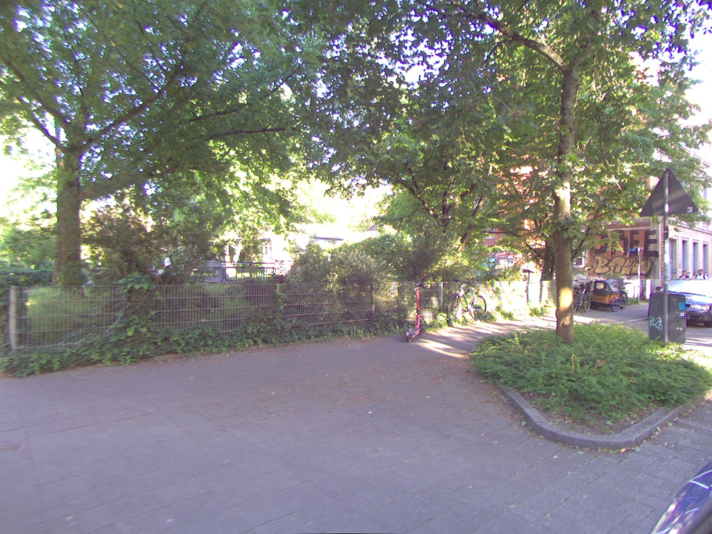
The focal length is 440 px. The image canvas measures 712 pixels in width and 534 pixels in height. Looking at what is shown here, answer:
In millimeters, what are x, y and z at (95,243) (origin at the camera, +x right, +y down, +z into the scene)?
(-4152, -363, 6991)

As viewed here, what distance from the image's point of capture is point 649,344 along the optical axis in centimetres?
654

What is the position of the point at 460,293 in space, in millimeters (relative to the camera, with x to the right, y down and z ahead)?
(2803, 697, 11935)

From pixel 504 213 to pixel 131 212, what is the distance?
531 inches

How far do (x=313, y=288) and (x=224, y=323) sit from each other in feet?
6.21

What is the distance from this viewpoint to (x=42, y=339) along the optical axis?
6.91 metres

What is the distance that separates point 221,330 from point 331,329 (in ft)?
7.55

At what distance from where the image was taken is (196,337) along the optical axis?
7426mm

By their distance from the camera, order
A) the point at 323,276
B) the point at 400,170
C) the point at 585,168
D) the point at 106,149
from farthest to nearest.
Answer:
1. the point at 400,170
2. the point at 106,149
3. the point at 323,276
4. the point at 585,168

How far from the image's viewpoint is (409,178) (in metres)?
16.0

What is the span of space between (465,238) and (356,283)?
716cm

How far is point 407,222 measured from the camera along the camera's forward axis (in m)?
14.8

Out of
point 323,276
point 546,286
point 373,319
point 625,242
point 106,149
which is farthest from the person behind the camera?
point 625,242

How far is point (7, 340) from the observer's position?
6.34 m

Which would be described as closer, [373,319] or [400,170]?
[373,319]

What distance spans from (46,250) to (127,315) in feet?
4.83

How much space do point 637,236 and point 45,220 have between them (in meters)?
26.2

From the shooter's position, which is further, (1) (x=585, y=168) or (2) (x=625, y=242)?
(2) (x=625, y=242)

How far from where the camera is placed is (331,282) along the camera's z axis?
30.8 feet

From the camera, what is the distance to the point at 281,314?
8566mm

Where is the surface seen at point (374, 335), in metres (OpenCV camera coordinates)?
(0.41, 1.44, 9.66)

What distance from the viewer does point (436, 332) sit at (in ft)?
34.5

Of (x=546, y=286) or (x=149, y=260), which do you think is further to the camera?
(x=546, y=286)
